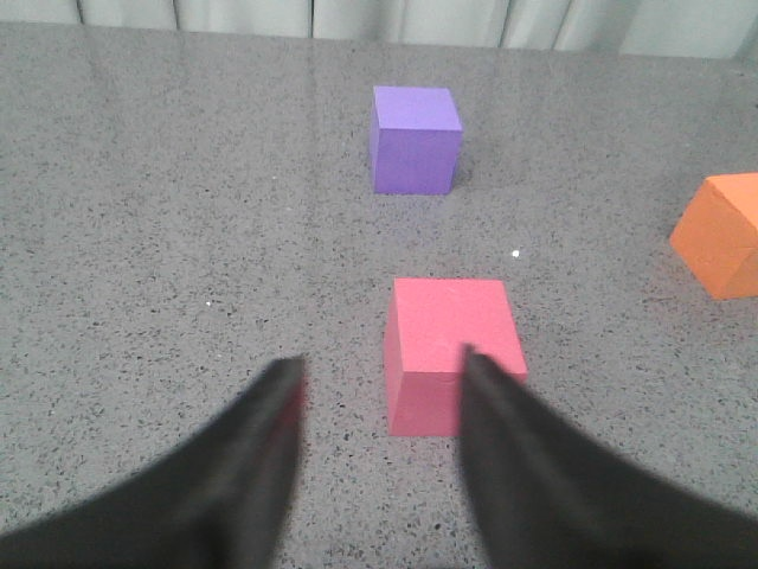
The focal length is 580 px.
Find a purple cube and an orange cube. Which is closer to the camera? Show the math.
Purple cube: at (415, 140), depth ≈ 42.6 cm
Orange cube: at (725, 232), depth ≈ 38.6 cm
Compare the depths: 38.6 < 42.6
Answer: orange cube
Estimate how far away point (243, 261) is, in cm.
39.5
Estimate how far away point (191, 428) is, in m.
0.307
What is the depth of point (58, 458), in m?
0.291
